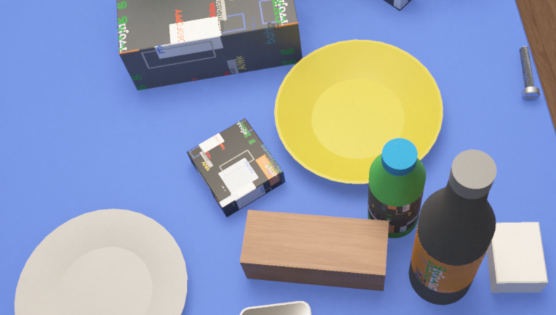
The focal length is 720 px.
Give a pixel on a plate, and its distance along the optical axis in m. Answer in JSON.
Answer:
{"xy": [102, 279], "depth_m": 0.722}

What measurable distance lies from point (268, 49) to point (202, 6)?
84 millimetres

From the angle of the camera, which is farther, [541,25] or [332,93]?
[541,25]

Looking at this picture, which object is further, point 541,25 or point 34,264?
point 541,25

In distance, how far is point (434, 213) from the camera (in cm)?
55.1

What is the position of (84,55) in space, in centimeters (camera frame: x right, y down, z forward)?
(-23.0, -12.1, 85.8)

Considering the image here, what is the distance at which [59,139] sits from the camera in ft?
2.651

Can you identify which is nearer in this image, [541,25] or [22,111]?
[22,111]

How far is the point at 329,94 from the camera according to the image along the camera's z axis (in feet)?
2.608

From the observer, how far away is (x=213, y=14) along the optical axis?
0.773 m

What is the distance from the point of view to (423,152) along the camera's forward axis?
72.9cm

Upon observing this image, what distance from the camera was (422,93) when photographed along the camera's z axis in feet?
2.526

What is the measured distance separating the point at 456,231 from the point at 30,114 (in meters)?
0.517

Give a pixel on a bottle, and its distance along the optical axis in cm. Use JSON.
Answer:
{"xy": [454, 230], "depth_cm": 54.0}

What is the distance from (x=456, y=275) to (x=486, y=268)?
0.106m

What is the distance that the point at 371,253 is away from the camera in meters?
0.659

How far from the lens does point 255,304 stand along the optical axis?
0.699 metres

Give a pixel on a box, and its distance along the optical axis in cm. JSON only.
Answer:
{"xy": [206, 33], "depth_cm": 76.2}

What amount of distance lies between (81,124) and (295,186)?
256mm

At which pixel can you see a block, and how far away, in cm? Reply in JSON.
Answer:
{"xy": [517, 259], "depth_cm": 65.9}

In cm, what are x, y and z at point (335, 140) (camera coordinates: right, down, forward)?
(6.2, -1.9, 76.8)
